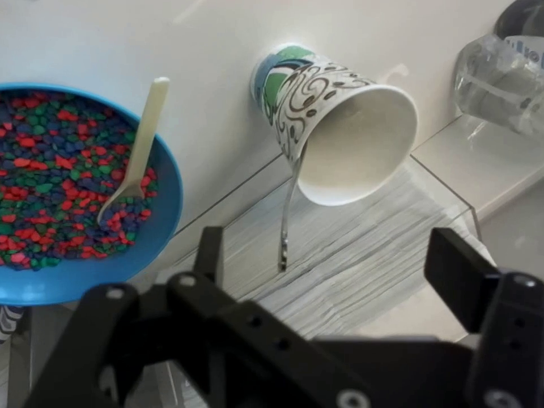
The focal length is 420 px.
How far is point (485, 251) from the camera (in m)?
0.26
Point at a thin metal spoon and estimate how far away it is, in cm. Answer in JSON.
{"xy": [285, 221], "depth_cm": 37.2}
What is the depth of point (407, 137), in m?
0.28
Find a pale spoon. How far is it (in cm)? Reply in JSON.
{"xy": [141, 142], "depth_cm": 25.0}
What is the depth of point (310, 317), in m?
0.30
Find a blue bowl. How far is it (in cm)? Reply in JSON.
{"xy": [24, 292], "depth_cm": 30.6}
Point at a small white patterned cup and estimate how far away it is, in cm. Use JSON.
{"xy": [304, 93], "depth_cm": 25.9}
